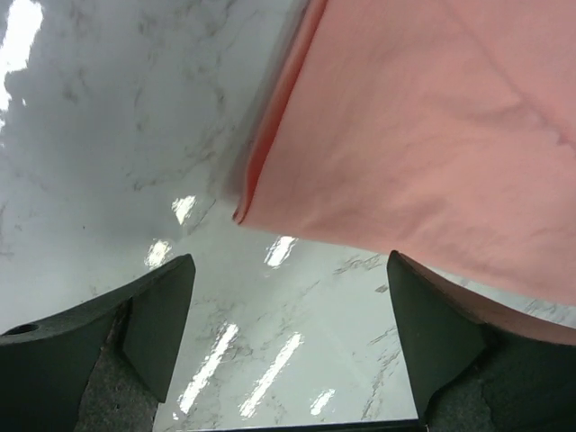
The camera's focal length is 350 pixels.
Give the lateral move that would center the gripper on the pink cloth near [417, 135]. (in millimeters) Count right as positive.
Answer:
70
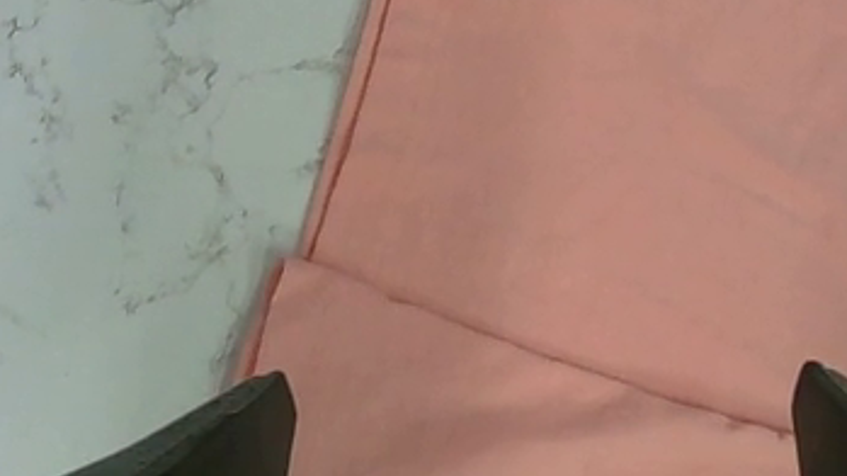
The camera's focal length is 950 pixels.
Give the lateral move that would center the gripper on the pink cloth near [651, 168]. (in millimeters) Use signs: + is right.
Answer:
44
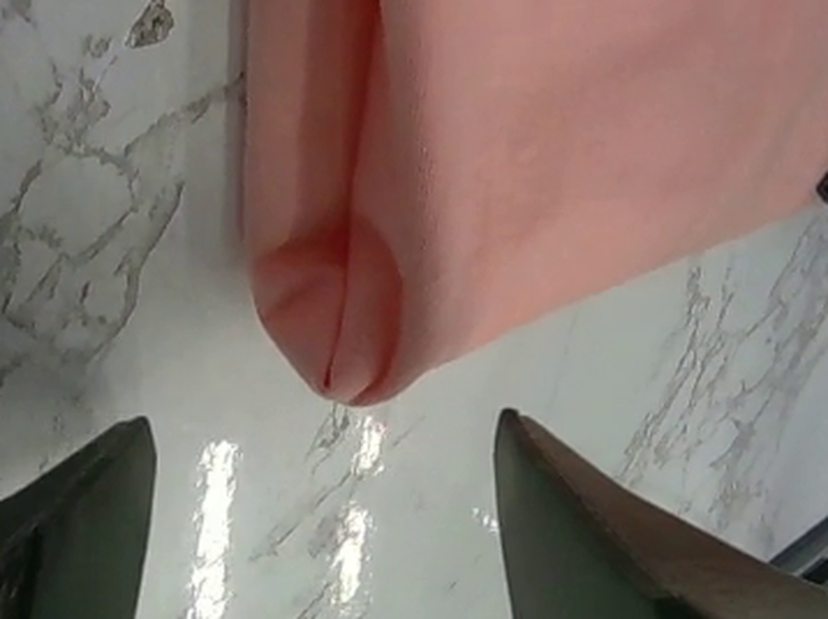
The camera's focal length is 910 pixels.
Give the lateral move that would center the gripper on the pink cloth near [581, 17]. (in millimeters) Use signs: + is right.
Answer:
45
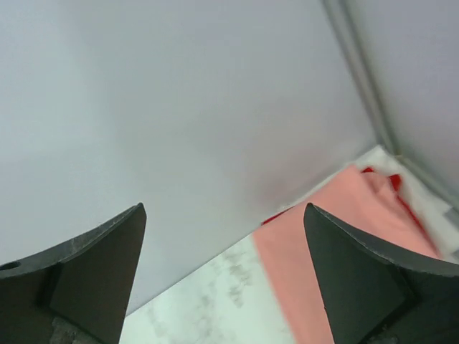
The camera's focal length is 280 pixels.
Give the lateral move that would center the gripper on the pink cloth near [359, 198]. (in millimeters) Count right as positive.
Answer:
229
